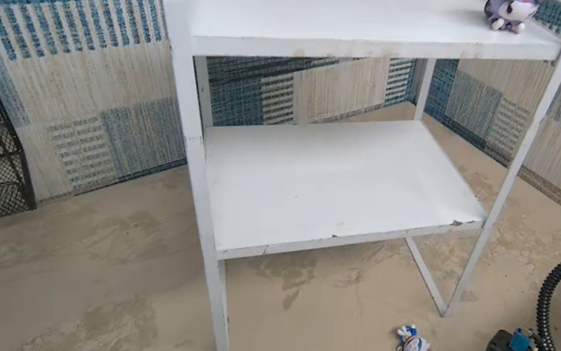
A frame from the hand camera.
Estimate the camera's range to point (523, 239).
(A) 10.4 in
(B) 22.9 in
B
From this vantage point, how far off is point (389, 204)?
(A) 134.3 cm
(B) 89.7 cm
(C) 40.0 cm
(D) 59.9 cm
C
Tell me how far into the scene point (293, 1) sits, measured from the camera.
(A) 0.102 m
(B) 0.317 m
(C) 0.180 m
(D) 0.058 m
B
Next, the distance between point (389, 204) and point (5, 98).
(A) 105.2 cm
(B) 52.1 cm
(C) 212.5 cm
B
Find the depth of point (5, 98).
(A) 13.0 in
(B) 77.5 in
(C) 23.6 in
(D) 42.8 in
C
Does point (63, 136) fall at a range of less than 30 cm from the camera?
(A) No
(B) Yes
A
